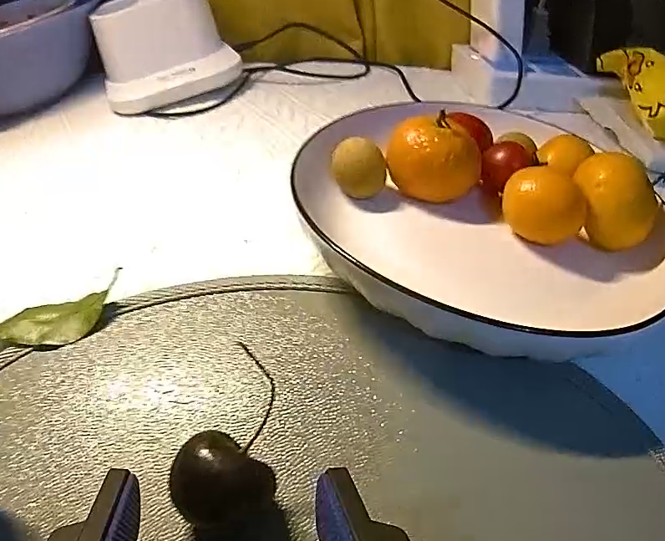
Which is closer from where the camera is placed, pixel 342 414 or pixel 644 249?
pixel 342 414

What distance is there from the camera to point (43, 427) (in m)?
0.15

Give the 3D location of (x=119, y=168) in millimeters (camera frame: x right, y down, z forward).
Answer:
(-122, -63, 281)

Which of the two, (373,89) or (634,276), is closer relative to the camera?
(634,276)

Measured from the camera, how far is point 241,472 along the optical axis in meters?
0.12

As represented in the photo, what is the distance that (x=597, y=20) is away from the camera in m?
0.32

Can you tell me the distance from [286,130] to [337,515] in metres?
0.26

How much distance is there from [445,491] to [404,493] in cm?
1.3

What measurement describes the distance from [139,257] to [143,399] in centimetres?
7.9

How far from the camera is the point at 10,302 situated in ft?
0.65

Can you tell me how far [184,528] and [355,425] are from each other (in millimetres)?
61

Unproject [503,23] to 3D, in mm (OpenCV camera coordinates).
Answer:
(131, -181, 333)

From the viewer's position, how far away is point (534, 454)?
148mm

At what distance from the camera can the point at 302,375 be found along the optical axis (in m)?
0.17

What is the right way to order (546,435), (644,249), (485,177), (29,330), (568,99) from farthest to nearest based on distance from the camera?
(568,99)
(485,177)
(644,249)
(29,330)
(546,435)

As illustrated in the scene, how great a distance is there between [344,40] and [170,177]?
0.23 metres

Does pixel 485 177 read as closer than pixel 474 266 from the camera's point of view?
No

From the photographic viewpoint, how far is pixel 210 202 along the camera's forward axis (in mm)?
251

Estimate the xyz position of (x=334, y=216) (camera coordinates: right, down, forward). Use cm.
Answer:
(0.1, -2.3, 22.2)

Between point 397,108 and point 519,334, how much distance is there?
0.543 ft

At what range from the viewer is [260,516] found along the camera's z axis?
0.431 feet

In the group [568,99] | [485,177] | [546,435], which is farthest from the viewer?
[568,99]

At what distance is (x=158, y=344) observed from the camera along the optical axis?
17.9 centimetres
